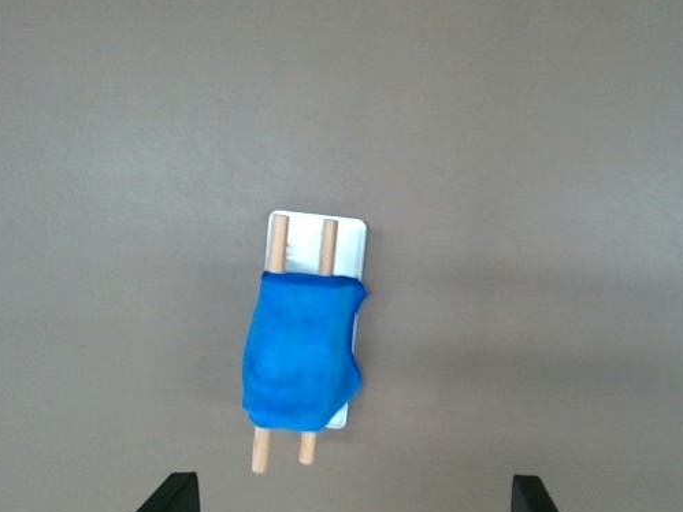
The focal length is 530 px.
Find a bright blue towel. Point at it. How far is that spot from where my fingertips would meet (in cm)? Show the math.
Where the fingertips would meet: pixel (355, 507), depth ≈ 16.4 cm
Bright blue towel: pixel (300, 375), depth ≈ 49.3 cm
Forward = object depth − fingertip depth = 49.3 − 16.4 = 32.9 cm
Right of the fingertips ≈ -7.2 cm
Down from the fingertips ≈ 0.2 cm
Straight-line distance = √(forward² + right² + down²) = √(32.9² + (-7.2)² + 0.2²) = 33.7 cm
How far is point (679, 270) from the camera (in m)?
0.602
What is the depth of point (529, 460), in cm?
63.2
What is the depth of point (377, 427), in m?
0.625
